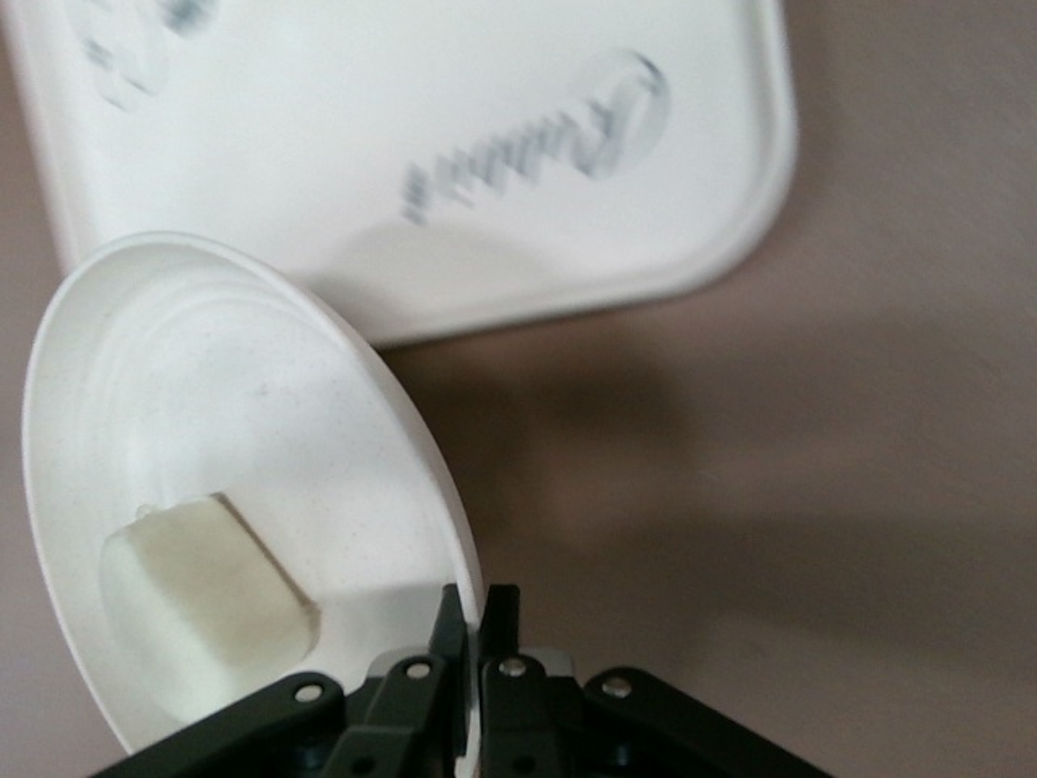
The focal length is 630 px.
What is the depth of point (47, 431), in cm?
22.4
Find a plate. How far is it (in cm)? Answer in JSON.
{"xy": [213, 407], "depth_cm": 21.1}
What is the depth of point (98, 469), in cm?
23.4
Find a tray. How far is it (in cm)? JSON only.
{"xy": [407, 115], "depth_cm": 19.8}
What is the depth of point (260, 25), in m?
0.22
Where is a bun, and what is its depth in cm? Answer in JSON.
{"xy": [203, 592], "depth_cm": 19.3}
